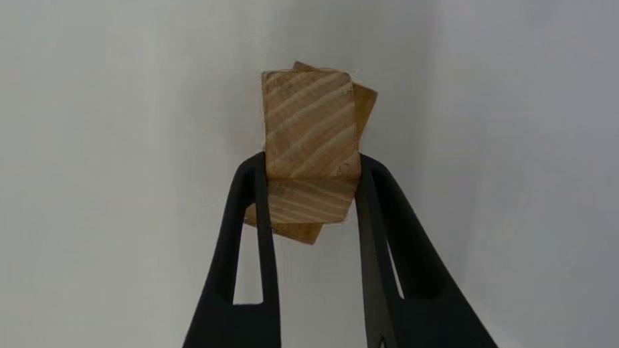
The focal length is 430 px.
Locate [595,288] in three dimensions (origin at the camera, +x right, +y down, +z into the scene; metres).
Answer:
(0.141, 0.057, 0.219)

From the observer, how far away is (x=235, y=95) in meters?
0.181

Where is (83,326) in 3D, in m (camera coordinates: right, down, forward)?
(-0.115, 0.078, 0.210)

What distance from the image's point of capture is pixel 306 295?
8.31 inches

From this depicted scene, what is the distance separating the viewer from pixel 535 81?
0.613ft

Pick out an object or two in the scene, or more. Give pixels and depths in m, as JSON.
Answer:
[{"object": "rectangular block", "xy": [310, 124], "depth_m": 0.124}]

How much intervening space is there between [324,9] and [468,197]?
0.104m

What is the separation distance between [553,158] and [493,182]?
2.7 centimetres

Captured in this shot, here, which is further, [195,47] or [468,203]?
[468,203]

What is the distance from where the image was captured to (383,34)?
0.178 m

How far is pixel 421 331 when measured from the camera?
76 millimetres

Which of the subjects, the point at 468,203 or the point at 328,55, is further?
the point at 468,203

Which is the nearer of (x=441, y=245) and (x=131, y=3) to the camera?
(x=131, y=3)

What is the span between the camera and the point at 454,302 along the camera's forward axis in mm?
82

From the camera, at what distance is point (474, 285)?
215mm

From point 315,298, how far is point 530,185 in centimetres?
11.2

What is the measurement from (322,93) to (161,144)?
9.1 cm

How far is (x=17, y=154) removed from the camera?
183 mm
